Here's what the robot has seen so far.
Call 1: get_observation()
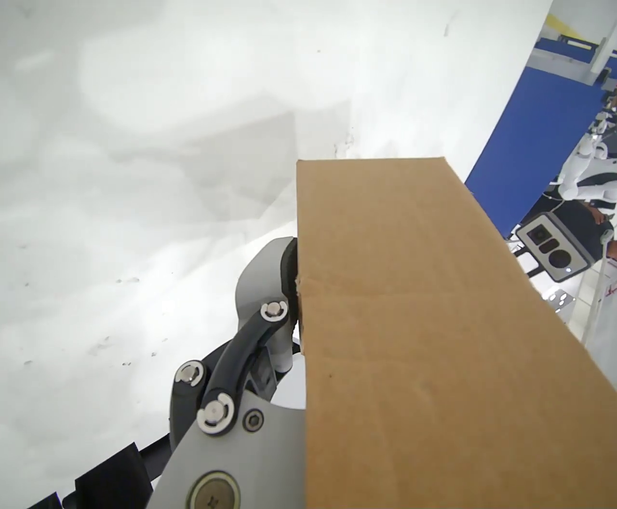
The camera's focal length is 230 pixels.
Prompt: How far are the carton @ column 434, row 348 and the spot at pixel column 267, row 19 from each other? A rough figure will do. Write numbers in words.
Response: Sixteen centimetres.

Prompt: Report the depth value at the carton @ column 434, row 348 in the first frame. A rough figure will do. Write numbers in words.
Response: Seven centimetres.

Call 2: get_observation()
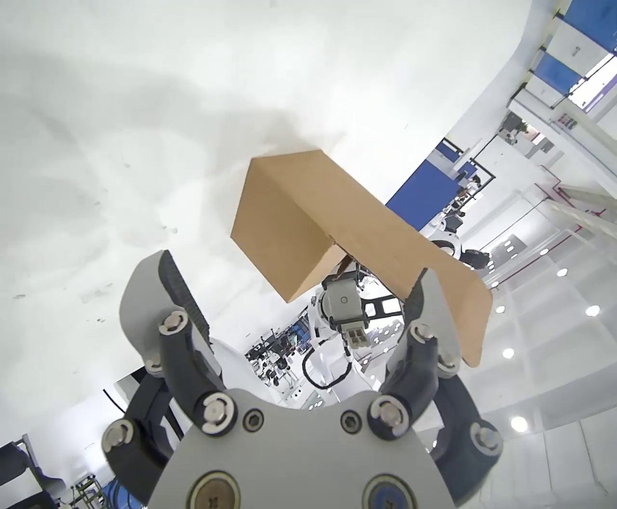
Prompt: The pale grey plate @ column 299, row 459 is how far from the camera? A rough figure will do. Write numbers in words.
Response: Five centimetres.

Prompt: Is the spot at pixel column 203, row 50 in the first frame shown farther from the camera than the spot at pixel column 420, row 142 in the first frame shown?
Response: No.

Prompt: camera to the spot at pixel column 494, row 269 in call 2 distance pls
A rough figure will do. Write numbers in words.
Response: Six hundred forty-one centimetres.

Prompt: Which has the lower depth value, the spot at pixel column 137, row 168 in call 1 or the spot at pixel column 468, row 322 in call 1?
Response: The spot at pixel column 468, row 322 in call 1.

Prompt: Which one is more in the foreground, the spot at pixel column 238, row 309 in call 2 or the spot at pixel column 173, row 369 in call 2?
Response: The spot at pixel column 173, row 369 in call 2.

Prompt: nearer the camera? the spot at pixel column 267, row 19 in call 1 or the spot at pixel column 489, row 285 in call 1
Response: The spot at pixel column 489, row 285 in call 1.

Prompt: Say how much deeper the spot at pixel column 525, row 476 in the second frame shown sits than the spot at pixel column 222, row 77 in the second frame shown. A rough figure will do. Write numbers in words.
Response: Three hundred twenty centimetres.

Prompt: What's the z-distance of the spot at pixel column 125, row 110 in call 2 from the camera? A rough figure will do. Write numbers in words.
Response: Eight centimetres.

